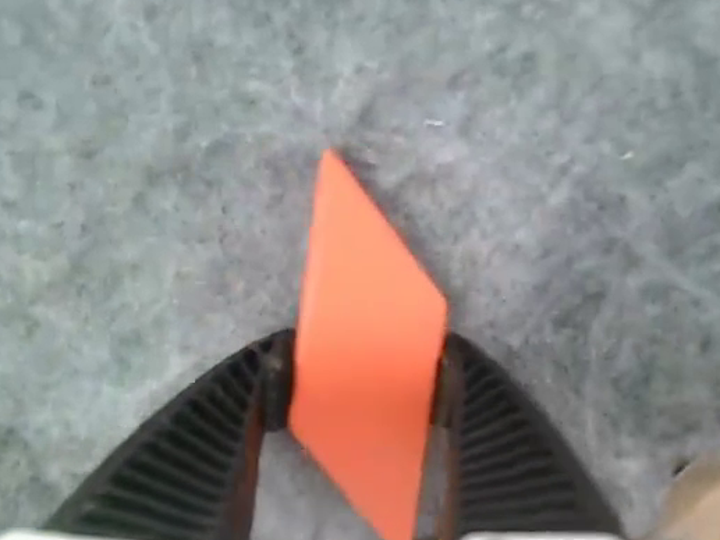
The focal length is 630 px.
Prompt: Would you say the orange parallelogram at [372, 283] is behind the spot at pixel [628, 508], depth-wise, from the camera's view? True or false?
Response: false

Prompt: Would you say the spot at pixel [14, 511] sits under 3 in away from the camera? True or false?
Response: false

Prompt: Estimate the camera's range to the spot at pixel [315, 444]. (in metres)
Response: It's roughly 0.114 m from the lens.

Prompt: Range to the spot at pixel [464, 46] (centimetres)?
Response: 11.3 cm.

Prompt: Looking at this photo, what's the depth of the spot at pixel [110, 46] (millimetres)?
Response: It's roughly 111 mm from the lens.

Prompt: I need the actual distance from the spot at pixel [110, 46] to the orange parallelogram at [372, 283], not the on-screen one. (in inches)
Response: Around 2.5 in.

